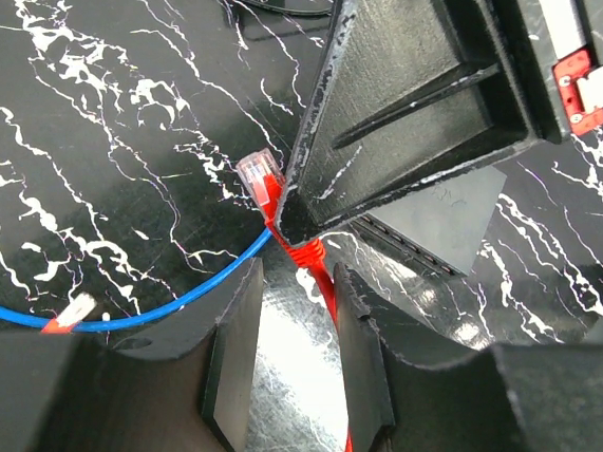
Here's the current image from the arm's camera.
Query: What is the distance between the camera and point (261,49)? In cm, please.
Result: Around 35.2 centimeters.
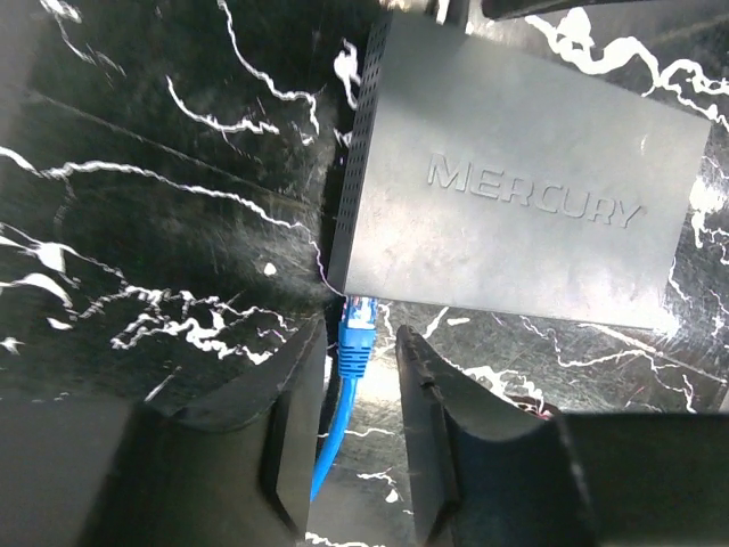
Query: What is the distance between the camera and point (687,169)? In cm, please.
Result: Around 19.9 centimeters.
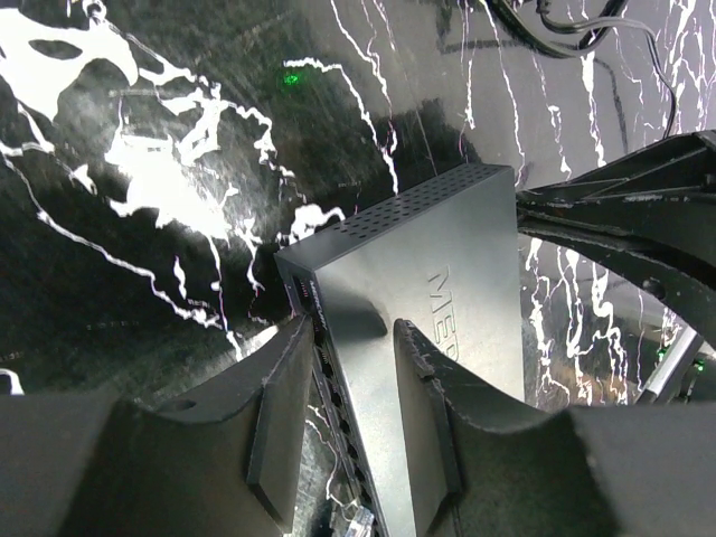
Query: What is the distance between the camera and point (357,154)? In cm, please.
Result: Around 15.8 centimeters.
